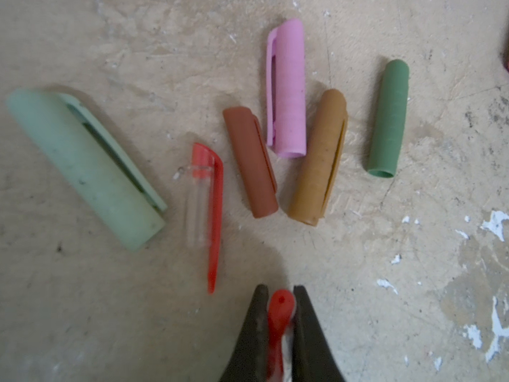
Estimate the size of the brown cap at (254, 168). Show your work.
Actual size ≈ 4.1 cm
Endpoints: (237, 106), (268, 214)
Size in the image = sqrt((268 - 237)^2 + (214 - 106)^2) = 112 px
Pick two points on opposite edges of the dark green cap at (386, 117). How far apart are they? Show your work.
Actual size ≈ 1.4 cm
Endpoints: (376, 116), (405, 120)
Size in the image = sqrt((405 - 376)^2 + (120 - 116)^2) = 29 px
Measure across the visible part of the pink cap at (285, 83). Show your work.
Actual size ≈ 5.5 cm
Endpoints: (284, 23), (287, 157)
Size in the image = sqrt((287 - 284)^2 + (157 - 23)^2) = 134 px
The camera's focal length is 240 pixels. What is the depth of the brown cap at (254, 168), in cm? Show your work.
Distance = focal length * actual size / size in the image = 240 * 4.1 / 112 = 8.8 cm
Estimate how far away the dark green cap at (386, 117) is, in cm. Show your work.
Distance = focal length * actual size / size in the image = 240 * 1.4 / 29 = 11.6 cm
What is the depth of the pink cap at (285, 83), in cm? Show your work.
Distance = focal length * actual size / size in the image = 240 * 5.5 / 134 = 9.9 cm
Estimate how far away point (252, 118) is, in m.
0.095
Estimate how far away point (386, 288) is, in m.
0.117
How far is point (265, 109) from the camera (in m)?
0.108
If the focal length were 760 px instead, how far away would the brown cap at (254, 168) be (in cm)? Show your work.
Distance = focal length * actual size / size in the image = 760 * 4.1 / 112 = 27.8 cm
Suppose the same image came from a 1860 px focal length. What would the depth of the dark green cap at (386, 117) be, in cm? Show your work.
Distance = focal length * actual size / size in the image = 1860 * 1.4 / 29 = 89.8 cm
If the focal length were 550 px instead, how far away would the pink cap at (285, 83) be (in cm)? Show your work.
Distance = focal length * actual size / size in the image = 550 * 5.5 / 134 = 22.6 cm
